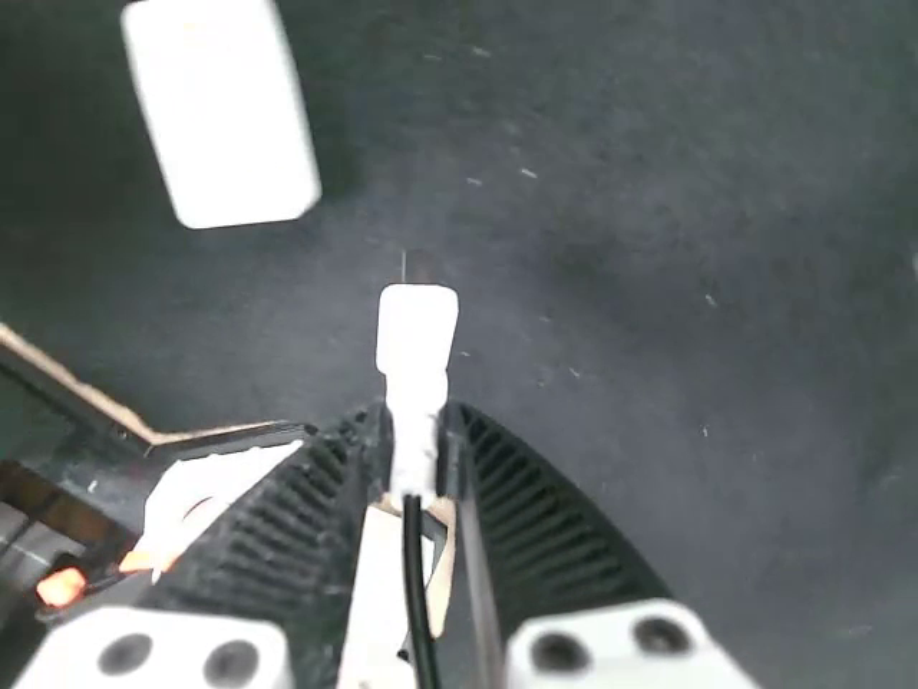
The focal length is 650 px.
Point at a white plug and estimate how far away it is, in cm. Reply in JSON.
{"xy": [412, 348], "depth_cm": 12.8}
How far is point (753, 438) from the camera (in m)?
0.198
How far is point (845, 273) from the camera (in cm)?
17.0
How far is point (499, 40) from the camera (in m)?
0.148
